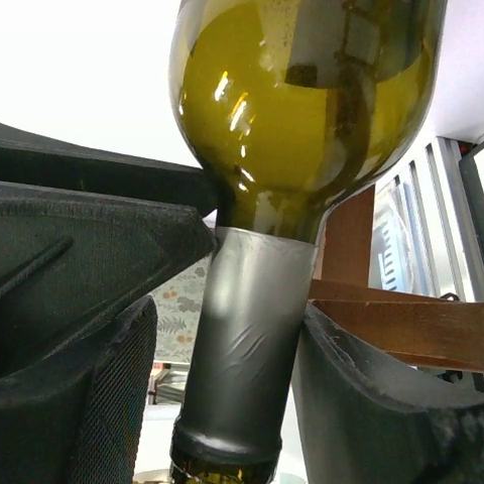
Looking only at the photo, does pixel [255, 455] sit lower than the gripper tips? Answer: Yes.
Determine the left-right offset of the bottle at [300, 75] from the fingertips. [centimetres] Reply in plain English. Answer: The TCP must translate sideways to align with the bottle at [300, 75], by 1.8cm right.
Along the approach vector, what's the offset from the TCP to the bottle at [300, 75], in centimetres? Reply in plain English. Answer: Only counting the approach direction, the bottle at [300, 75] is forward of the fingertip plane by 0.7cm.
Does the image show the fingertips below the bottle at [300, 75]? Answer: Yes.
